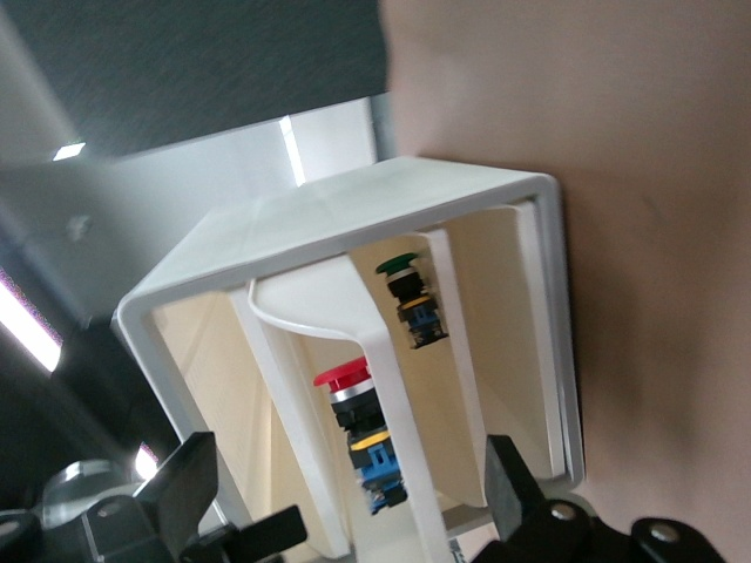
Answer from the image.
Input: What's the hand-relative offset to the green-capped button at (413, 302)? Answer in inches. Positive means right and up and forward.
Output: (+1.5, +1.2, +8.4)
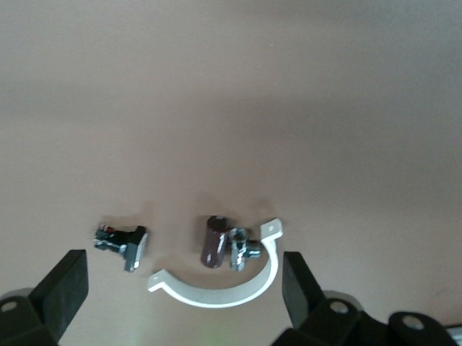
Input: What's the hand-relative offset to the white curved clamp at (220, 293)? Answer in inches. Positive means right and up and forward.
Output: (+1.2, -6.8, +11.3)
